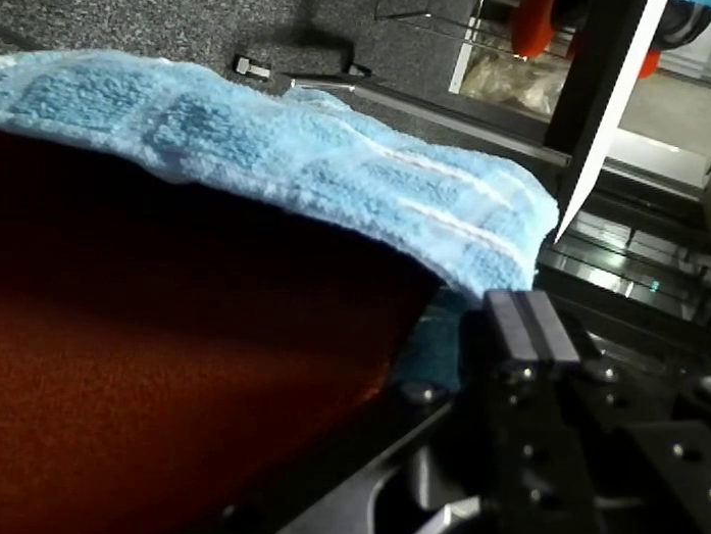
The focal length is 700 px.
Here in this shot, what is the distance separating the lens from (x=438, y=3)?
236.6 centimetres

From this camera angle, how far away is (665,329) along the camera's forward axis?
6.836 meters

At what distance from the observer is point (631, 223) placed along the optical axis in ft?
23.567

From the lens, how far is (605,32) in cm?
129.0

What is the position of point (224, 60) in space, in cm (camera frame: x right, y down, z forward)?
(-25.9, -41.1, 139.0)

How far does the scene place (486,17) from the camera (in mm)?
2450

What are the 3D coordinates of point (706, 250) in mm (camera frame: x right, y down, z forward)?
(3576, -167, 6997)

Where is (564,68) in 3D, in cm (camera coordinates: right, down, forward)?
(81.8, -77.3, 268.3)

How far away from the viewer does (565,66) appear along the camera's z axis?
2679mm

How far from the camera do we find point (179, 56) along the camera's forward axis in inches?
49.75

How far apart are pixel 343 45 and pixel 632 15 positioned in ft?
3.081

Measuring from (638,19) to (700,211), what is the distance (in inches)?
273.64

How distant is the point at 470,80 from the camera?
2854 mm

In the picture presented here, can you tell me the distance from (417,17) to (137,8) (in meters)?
1.309

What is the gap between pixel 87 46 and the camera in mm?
1061
